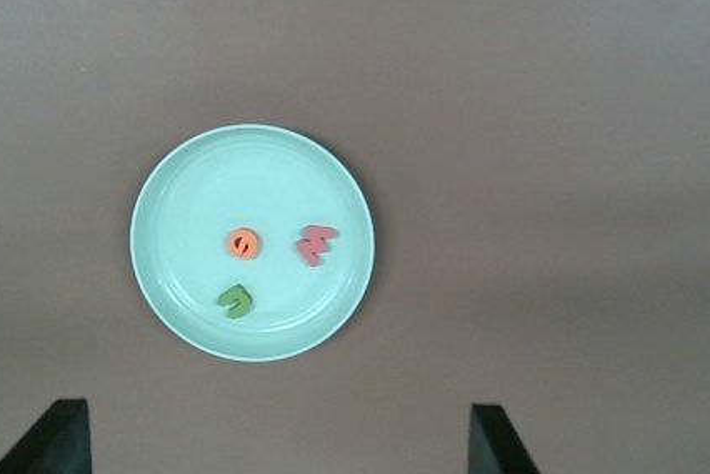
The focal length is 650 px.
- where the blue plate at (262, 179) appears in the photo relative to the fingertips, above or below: Above.
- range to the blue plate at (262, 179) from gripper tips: 0.37 metres.
